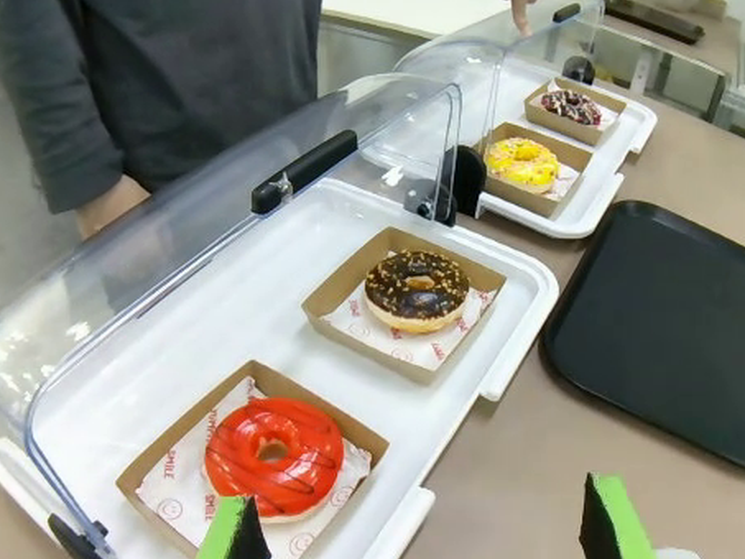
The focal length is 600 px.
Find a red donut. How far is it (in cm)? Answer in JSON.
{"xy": [293, 484], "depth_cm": 37.5}
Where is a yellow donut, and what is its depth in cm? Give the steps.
Location: (515, 160)
Edges: (489, 151), (558, 174)
Size in the image = sqrt((558 - 489)^2 + (174 - 151)^2) = 73 px
True size: about 8.9 cm
Depth = focal length * true size / size in the image = 600 * 8.9 / 73 = 73.2 cm
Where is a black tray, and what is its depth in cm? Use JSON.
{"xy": [673, 324], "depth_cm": 56.8}
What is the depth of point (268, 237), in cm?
59.8
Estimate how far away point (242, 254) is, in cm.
57.8
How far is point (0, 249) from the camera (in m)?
1.827
